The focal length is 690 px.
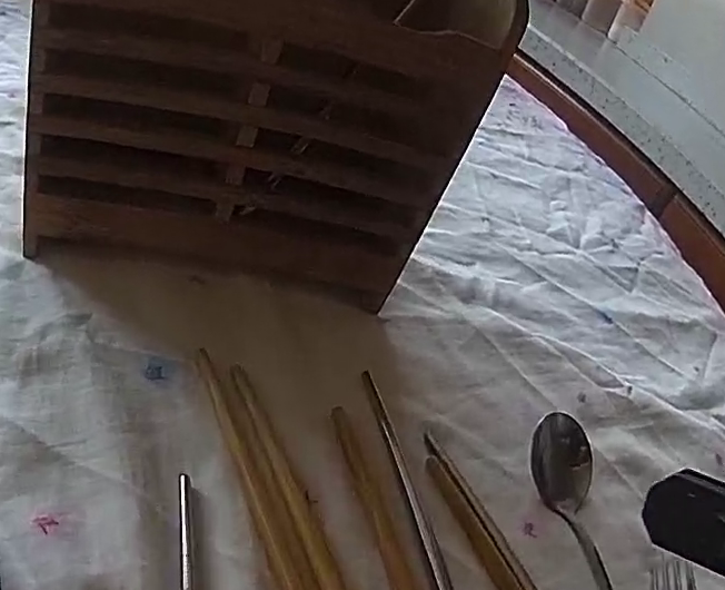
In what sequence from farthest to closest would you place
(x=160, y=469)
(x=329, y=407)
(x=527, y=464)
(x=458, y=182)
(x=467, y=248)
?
(x=458, y=182)
(x=467, y=248)
(x=527, y=464)
(x=329, y=407)
(x=160, y=469)

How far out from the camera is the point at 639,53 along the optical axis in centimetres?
92.7

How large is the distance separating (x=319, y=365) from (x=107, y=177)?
96mm

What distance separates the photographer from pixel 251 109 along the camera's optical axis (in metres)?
0.211

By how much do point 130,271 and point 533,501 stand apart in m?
0.166

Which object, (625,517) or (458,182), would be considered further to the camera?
(458,182)

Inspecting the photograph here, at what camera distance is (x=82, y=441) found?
0.575 feet

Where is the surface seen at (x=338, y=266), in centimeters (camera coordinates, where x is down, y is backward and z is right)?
(-1.1, -26.1, -0.9)

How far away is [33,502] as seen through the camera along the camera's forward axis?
0.509 ft

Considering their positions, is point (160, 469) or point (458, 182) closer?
point (160, 469)

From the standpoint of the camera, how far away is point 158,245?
238 millimetres

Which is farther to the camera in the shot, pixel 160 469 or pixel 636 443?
pixel 636 443

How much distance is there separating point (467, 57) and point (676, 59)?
842 mm

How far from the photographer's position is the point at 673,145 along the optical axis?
566 mm

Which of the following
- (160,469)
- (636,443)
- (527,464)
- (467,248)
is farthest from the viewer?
(467,248)

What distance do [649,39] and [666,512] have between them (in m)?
0.946

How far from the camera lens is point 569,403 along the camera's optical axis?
0.950 ft

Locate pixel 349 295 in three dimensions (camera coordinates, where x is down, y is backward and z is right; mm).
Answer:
(0, -276, -5)

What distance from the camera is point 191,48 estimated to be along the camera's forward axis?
0.193 metres

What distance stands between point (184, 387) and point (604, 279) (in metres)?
0.279

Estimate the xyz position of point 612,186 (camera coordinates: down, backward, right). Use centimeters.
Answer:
(-9.4, -53.1, 20.6)

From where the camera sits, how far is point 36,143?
201 millimetres

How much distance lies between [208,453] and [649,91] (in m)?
0.763
